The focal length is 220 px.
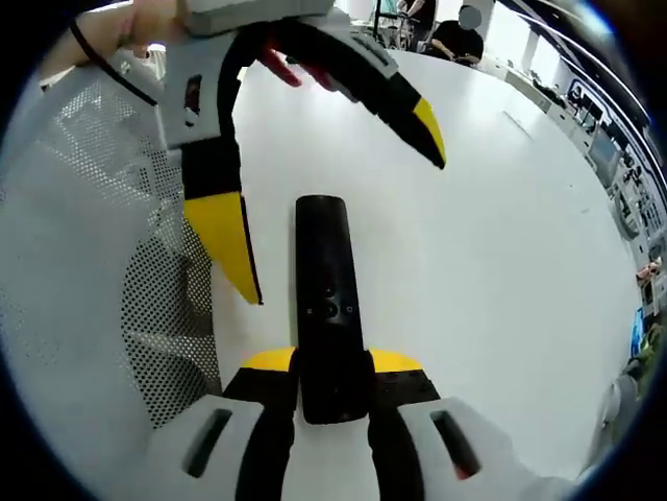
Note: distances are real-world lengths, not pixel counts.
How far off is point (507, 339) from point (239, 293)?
0.680ft

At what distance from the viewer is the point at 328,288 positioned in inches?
4.94

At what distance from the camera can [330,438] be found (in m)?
0.10

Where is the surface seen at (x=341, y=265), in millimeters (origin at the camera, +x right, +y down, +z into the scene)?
(6, 9, 133)

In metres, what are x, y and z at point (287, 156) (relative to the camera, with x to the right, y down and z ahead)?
(-0.045, -0.095, 0.203)

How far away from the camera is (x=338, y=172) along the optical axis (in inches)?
7.53

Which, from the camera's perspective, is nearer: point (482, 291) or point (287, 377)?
point (287, 377)

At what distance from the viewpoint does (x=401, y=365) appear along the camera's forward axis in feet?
0.27

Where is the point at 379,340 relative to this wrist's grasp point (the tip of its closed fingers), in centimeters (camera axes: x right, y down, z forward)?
(1.9, 0.1, 0.0)

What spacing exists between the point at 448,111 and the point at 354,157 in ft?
0.76

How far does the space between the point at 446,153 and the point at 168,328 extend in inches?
12.32

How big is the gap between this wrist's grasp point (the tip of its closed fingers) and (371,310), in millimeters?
24

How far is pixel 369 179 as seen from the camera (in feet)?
0.62

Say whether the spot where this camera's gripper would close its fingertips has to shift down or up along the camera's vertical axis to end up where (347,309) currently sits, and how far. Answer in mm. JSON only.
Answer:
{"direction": "up", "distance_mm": 22}

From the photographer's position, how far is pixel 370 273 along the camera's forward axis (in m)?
0.15

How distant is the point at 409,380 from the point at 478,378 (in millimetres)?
92

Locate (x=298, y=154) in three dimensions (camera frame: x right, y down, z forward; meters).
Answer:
(-0.033, -0.096, 0.204)

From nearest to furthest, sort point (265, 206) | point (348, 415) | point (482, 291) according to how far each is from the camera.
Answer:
point (348, 415) < point (482, 291) < point (265, 206)

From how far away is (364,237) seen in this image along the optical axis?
0.528ft

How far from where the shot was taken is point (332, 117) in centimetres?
23.9

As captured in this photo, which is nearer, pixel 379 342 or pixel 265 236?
pixel 379 342

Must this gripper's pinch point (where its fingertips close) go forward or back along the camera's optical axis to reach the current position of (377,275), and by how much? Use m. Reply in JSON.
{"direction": "forward", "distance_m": 0.020}

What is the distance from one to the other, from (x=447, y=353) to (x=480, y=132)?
326mm

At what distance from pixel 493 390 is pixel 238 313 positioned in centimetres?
19.6

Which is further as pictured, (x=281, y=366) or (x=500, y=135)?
(x=500, y=135)

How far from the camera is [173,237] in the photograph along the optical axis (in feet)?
0.47

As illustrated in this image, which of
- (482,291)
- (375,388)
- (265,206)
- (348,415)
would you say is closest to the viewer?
(375,388)
